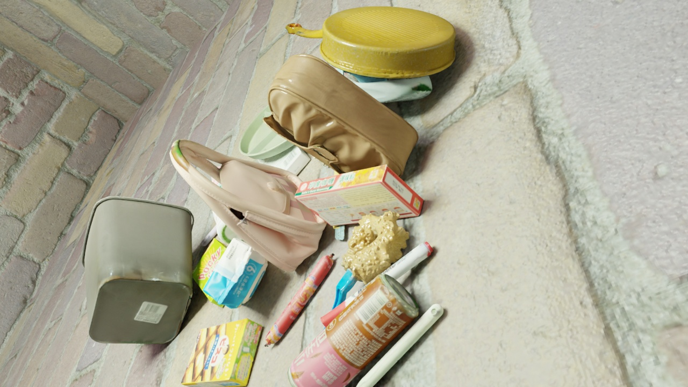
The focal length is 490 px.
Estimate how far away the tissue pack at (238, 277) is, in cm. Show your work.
Opposite edges: (252, 248), (218, 304)
True span ≈ 9.9 cm
Span in pixels = sqrt((252 - 218)^2 + (304 - 248)^2) = 66 px
Distance = focal length * true span / span in pixels = 490 * 9.9 / 66 = 73.5 cm
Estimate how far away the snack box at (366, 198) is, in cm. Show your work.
Opposite edges: (301, 202), (413, 189)
True span ≈ 14.3 cm
Span in pixels = sqrt((413 - 301)^2 + (202 - 189)^2) = 113 px
Distance = focal length * true span / span in pixels = 490 * 14.3 / 113 = 62.0 cm
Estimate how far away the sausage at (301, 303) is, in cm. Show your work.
Opposite edges: (332, 253), (267, 346)
True span ≈ 15.2 cm
Span in pixels = sqrt((332 - 267)^2 + (346 - 253)^2) = 113 px
Distance = focal length * true span / span in pixels = 490 * 15.2 / 113 = 65.9 cm
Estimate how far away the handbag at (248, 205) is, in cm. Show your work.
Opposite edges: (176, 140), (300, 264)
True span ≈ 25.6 cm
Span in pixels = sqrt((300 - 176)^2 + (264 - 140)^2) = 175 px
Distance = focal length * true span / span in pixels = 490 * 25.6 / 175 = 71.7 cm
